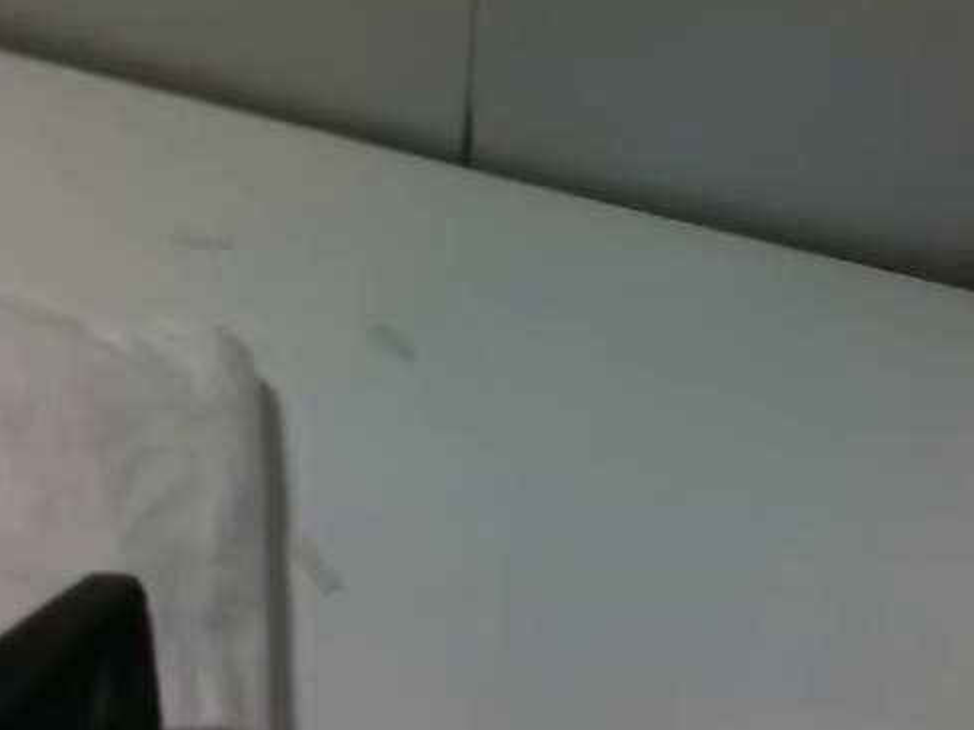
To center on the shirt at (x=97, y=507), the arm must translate left.
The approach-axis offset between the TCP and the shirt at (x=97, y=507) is 35.4 centimeters.
